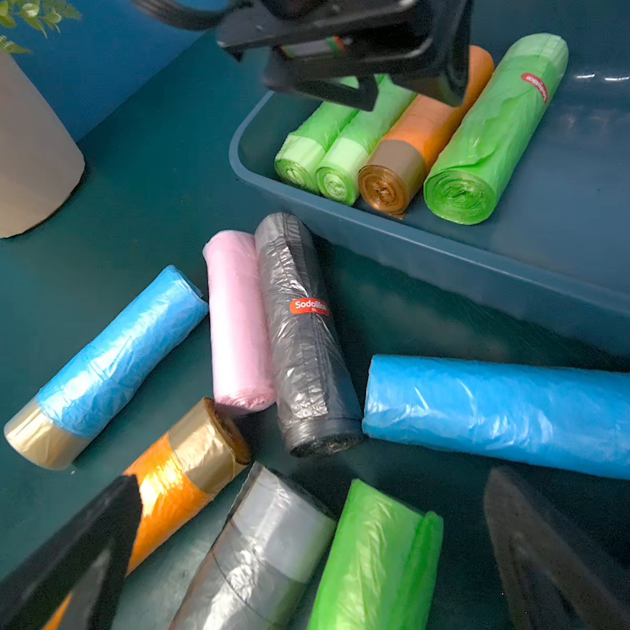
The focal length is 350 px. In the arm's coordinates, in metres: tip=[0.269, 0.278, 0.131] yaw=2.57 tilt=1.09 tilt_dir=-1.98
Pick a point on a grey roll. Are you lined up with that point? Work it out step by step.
Grey roll: at (262, 550)
Where the gripper would land, going straight down: (359, 530)
Error right in the image: about -0.045 m
Error up in the image: about -0.008 m
Image right, in the arm's axes = (cos(yaw), sin(yaw)) = (cos(2.57), sin(2.57)) = (-0.841, 0.541)
Image up, in the arm's axes = (-sin(yaw), cos(yaw)) = (-0.541, -0.841)
Move = error right * image right + error up * image up = -0.045 * (-0.841, 0.541) + (-0.008) * (-0.541, -0.841) = (0.042, -0.018) m
Target = tip + move = (0.269, 0.278) + (0.042, -0.018) = (0.311, 0.260) m
Distance to move = sqrt(0.042^2 + (-0.018)^2) = 0.046 m
Lined up (within 0.02 m)? 0.046 >= 0.02, so no
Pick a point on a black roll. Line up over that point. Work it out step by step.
Black roll: at (304, 337)
Where the gripper would land, going straight down: (359, 530)
Error right in the image: about -0.023 m
Error up in the image: about 0.092 m
Image right, in the arm's axes = (cos(yaw), sin(yaw)) = (cos(2.57), sin(2.57)) = (-0.841, 0.541)
Image up, in the arm's axes = (-sin(yaw), cos(yaw)) = (-0.541, -0.841)
Move = error right * image right + error up * image up = -0.023 * (-0.841, 0.541) + 0.092 * (-0.541, -0.841) = (-0.030, -0.090) m
Target = tip + move = (0.269, 0.278) + (-0.030, -0.090) = (0.239, 0.188) m
Distance to move = sqrt((-0.030)^2 + (-0.090)^2) = 0.095 m
Lined up before moving (within 0.02 m)? 0.095 >= 0.02, so no
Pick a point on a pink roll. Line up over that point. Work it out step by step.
Pink roll: at (238, 322)
Where the gripper would land, going straight down: (359, 530)
Error right in the image: about -0.073 m
Error up in the image: about 0.115 m
Image right, in the arm's axes = (cos(yaw), sin(yaw)) = (cos(2.57), sin(2.57)) = (-0.841, 0.541)
Image up, in the arm's axes = (-sin(yaw), cos(yaw)) = (-0.541, -0.841)
Move = error right * image right + error up * image up = -0.073 * (-0.841, 0.541) + 0.115 * (-0.541, -0.841) = (-0.001, -0.136) m
Target = tip + move = (0.269, 0.278) + (-0.001, -0.136) = (0.268, 0.142) m
Distance to move = sqrt((-0.001)^2 + (-0.136)^2) = 0.136 m
Lined up before moving (within 0.02 m)? 0.136 >= 0.02, so no
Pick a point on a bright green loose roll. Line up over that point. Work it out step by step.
Bright green loose roll: at (371, 562)
Where the gripper would land, going straight down: (359, 530)
Error right in the image: about 0.004 m
Error up in the image: about -0.010 m
Image right, in the arm's axes = (cos(yaw), sin(yaw)) = (cos(2.57), sin(2.57)) = (-0.841, 0.541)
Image up, in the arm's axes = (-sin(yaw), cos(yaw)) = (-0.541, -0.841)
Move = error right * image right + error up * image up = 0.004 * (-0.841, 0.541) + (-0.010) * (-0.541, -0.841) = (0.002, 0.011) m
Target = tip + move = (0.269, 0.278) + (0.002, 0.011) = (0.271, 0.289) m
Distance to move = sqrt(0.002^2 + 0.011^2) = 0.011 m
Lined up before moving (within 0.02 m)? 0.011 < 0.02, so yes
